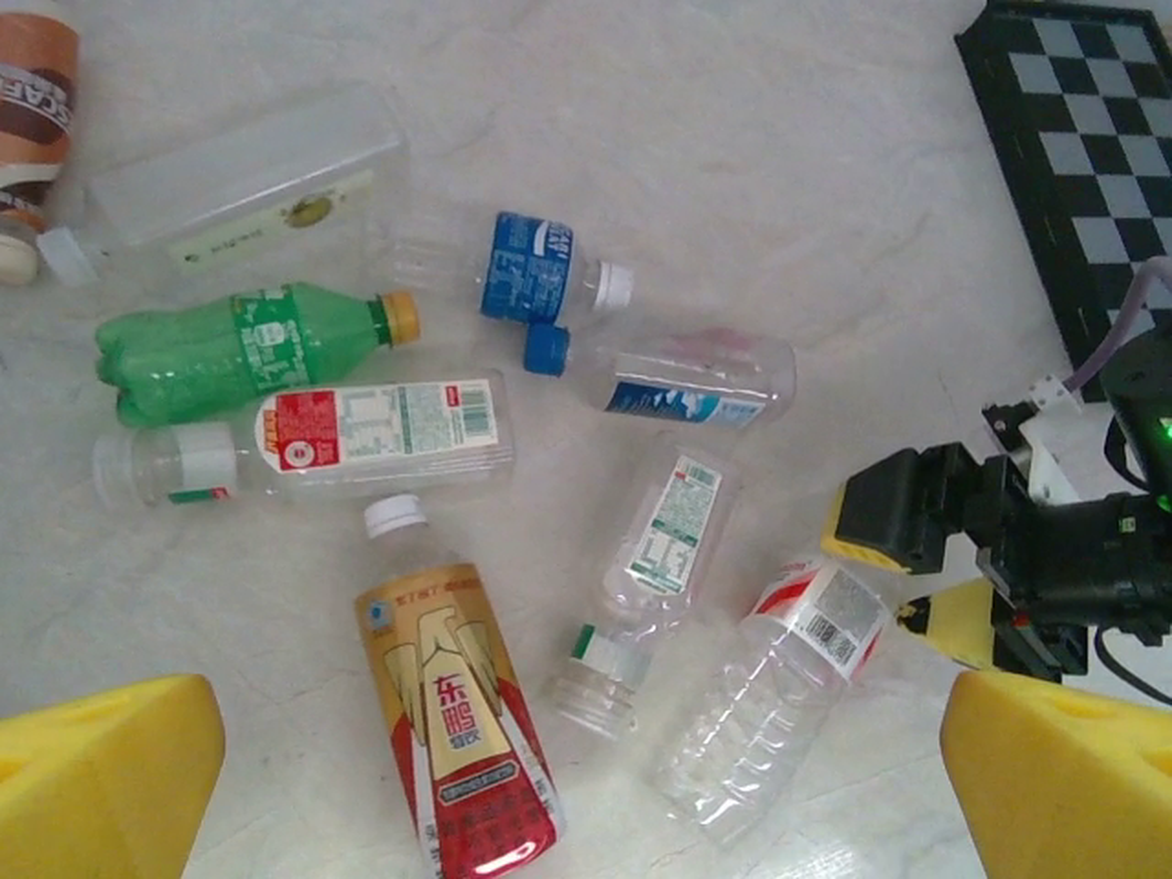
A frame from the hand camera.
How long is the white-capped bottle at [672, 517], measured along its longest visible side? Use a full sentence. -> A ruler laid along the white-capped bottle at [672, 517] would read about 157 millimeters.
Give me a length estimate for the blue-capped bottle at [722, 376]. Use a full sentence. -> The estimate for the length of the blue-capped bottle at [722, 376] is 161 millimeters.
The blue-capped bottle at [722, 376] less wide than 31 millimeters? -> No.
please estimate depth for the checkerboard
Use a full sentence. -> The camera depth at the checkerboard is 598 millimeters.
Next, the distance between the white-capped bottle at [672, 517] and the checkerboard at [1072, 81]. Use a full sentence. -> The Euclidean distance from the white-capped bottle at [672, 517] to the checkerboard at [1072, 81] measures 546 millimeters.
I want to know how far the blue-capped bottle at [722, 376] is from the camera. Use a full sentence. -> From the viewpoint of this photo, the blue-capped bottle at [722, 376] is 421 millimeters away.
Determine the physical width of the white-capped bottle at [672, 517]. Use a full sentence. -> Measured across, the white-capped bottle at [672, 517] comes to 48 millimeters.
